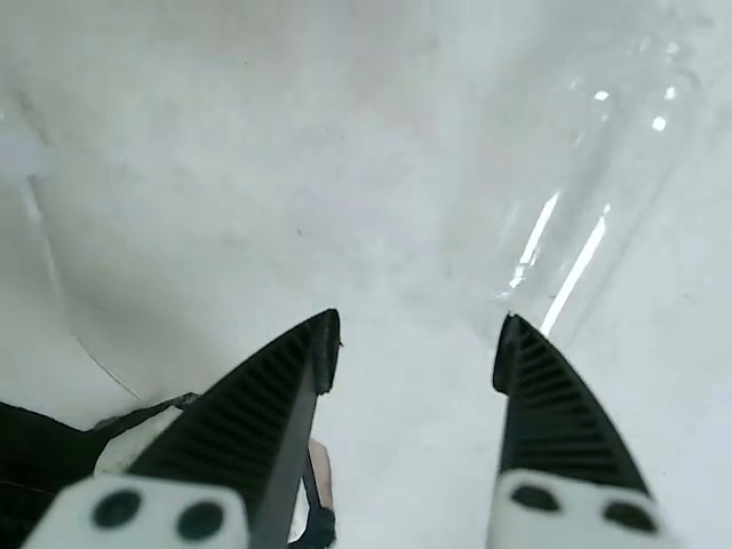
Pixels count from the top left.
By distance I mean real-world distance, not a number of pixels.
Between the spot at pixel (343, 151) and the spot at pixel (97, 157), what's the distance?

3.5 in

please estimate depth for the spot at pixel (563, 531)

2.8 in

distance camera the spot at pixel (540, 85)

6.5 in

In this image, is the spot at pixel (272, 352) over 2 in away from the camera? (Y/N)

Y

Is the spot at pixel (343, 151) nearer the camera than the spot at pixel (201, 403), or is it the reverse?

the spot at pixel (201, 403)

distance from camera to the spot at pixel (97, 157)?

7.4 in

Roughly how far is the spot at pixel (214, 267) from the spot at pixel (563, 531) in the actual scene?

6.6 in

Distance of the spot at pixel (214, 267) from the lens?

8.1 in

